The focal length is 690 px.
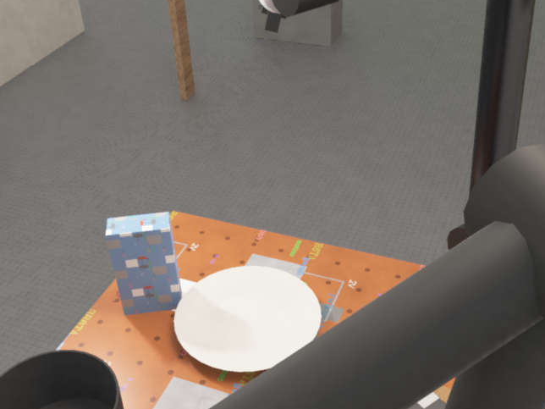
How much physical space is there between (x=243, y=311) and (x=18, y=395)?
344 millimetres

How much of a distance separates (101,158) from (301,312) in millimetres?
1977

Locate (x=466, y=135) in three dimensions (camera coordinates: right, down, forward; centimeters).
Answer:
(79.8, -28.2, 287.2)

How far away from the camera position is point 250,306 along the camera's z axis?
42.18 inches

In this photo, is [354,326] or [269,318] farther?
[269,318]

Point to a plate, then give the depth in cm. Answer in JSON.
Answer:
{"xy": [246, 317], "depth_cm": 105.1}

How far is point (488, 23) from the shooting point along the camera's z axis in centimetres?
78.6

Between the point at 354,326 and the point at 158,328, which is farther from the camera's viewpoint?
the point at 158,328

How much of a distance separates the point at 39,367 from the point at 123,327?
17.6 centimetres

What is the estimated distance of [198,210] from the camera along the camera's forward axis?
2525 millimetres

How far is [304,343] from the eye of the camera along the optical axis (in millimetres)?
982

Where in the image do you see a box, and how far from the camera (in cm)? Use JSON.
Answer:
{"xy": [145, 262], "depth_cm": 101.4}

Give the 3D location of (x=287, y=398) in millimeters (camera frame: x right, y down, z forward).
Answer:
(6, 77, 273)

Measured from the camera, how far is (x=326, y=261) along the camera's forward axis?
1.16 meters

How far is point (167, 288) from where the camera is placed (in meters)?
1.05

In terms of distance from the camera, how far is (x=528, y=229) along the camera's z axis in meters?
0.28

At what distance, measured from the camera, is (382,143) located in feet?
9.35

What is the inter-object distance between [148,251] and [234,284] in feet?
0.54
